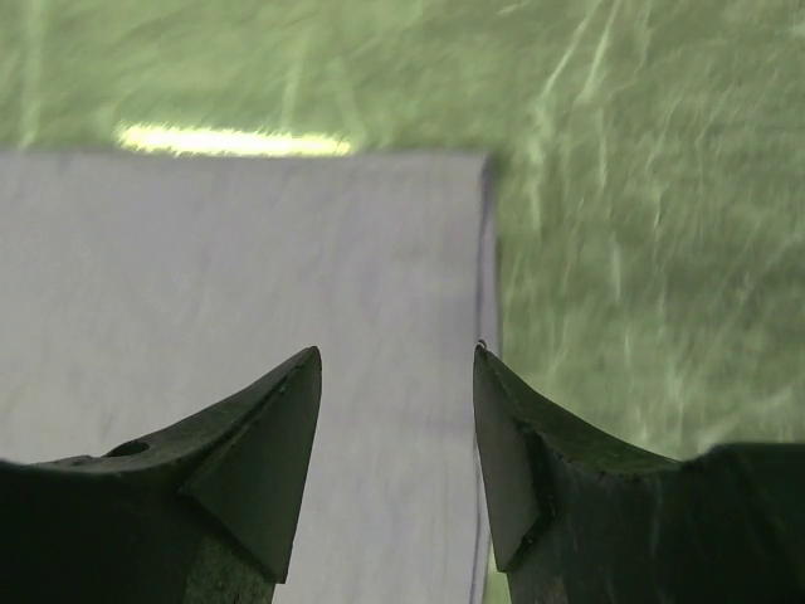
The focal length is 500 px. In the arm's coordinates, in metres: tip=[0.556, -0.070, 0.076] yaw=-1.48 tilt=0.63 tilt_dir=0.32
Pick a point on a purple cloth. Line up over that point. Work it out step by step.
Purple cloth: pixel (164, 279)
Going straight down, the gripper lands at: (425, 308)
Error right in the picture: about -0.119 m
Error up in the picture: about 0.009 m
Picture right, in the arm's axes = (cos(yaw), sin(yaw)) = (cos(-1.48), sin(-1.48)) = (0.091, -0.996)
Picture up, in the arm's axes = (-sin(yaw), cos(yaw)) = (0.996, 0.091)
Move = error right * picture right + error up * picture up = -0.119 * (0.091, -0.996) + 0.009 * (0.996, 0.091) = (-0.002, 0.119) m
Goal = tip + move = (0.556, -0.070) + (-0.002, 0.119) = (0.554, 0.049) m
Length of the move = sqrt((-0.002)^2 + 0.119^2) = 0.119 m
Lined up before the move (within 0.02 m)? 0.119 >= 0.02, so no
